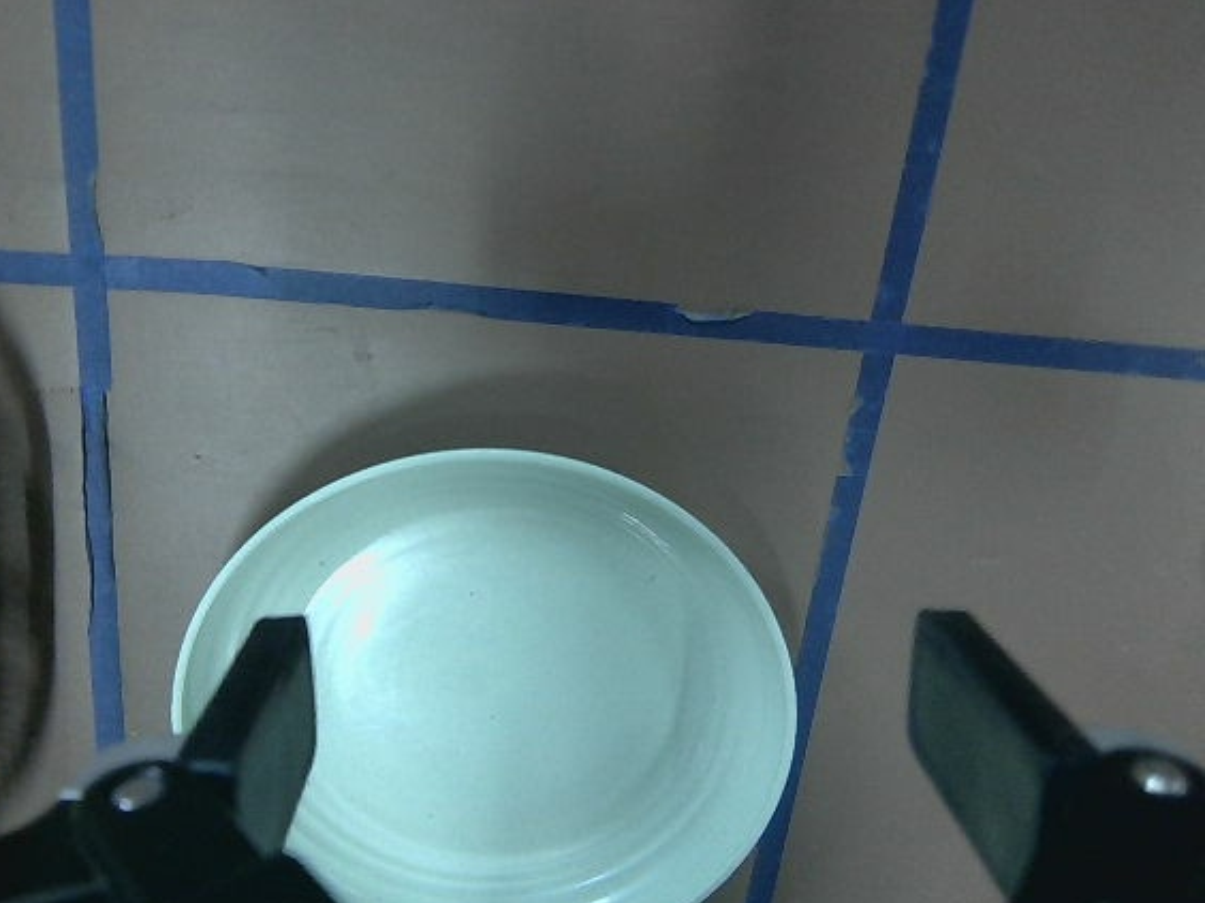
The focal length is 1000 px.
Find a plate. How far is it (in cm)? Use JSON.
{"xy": [556, 701], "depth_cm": 33.4}
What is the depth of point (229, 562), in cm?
29.4
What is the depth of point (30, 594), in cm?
32.6
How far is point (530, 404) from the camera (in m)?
0.307
